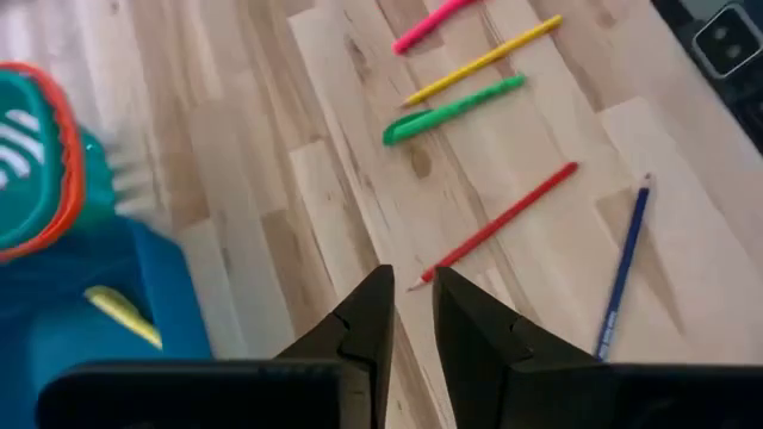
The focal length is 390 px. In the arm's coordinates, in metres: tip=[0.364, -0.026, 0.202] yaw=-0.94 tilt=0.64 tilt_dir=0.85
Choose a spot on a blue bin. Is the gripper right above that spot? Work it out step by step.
Blue bin: at (60, 334)
Spot straight below the gripper: (439, 311)
Offset right in the picture ≈ -0.345 m
Offset up in the picture ≈ -0.021 m
Picture right, in the arm's axes = (cos(yaw), sin(yaw)) = (cos(-0.94), sin(-0.94)) = (0.590, -0.808)
Picture up, in the arm's axes = (-sin(yaw), cos(yaw)) = (0.808, 0.590)
Move = offset right · picture right + offset up · picture up = -0.345 · (0.590, -0.808) + (-0.021) · (0.808, 0.590) = (-0.221, 0.266) m
Target = tip + move = (0.364, -0.026) + (-0.221, 0.266) = (0.143, 0.240) m
Length of the move = √((-0.221)² + 0.266²) = 0.346 m
Lined up (within 0.02 m)? 0.346 ≥ 0.02, so no
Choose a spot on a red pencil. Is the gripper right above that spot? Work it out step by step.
Red pencil: at (491, 228)
Spot straight below the gripper: (439, 311)
Offset right in the picture ≈ 0.047 m
Offset up in the picture ≈ 0.067 m
Picture right, in the arm's axes = (cos(yaw), sin(yaw)) = (cos(-0.94), sin(-0.94)) = (0.590, -0.808)
Picture up, in the arm's axes = (-sin(yaw), cos(yaw)) = (0.808, 0.590)
Move = offset right · picture right + offset up · picture up = 0.047 · (0.590, -0.808) + 0.067 · (0.808, 0.590) = (0.082, 0.002) m
Target = tip + move = (0.364, -0.026) + (0.082, 0.002) = (0.446, -0.024) m
Length of the move = √(0.082² + 0.002²) = 0.082 m
Lined up (within 0.02 m)? 0.082 ≥ 0.02, so no
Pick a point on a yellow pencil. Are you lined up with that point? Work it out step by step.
Yellow pencil: at (498, 53)
Spot straight below the gripper: (439, 311)
Offset right in the picture ≈ 0.064 m
Offset up in the picture ≈ 0.233 m
Picture right, in the arm's axes = (cos(yaw), sin(yaw)) = (cos(-0.94), sin(-0.94)) = (0.590, -0.808)
Picture up, in the arm's axes = (-sin(yaw), cos(yaw)) = (0.808, 0.590)
Move = offset right · picture right + offset up · picture up = 0.064 · (0.590, -0.808) + 0.233 · (0.808, 0.590) = (0.226, 0.086) m
Target = tip + move = (0.364, -0.026) + (0.226, 0.086) = (0.590, 0.060) m
Length of the move = √(0.226² + 0.086²) = 0.242 m
Lined up (within 0.02 m)? 0.242 ≥ 0.02, so no
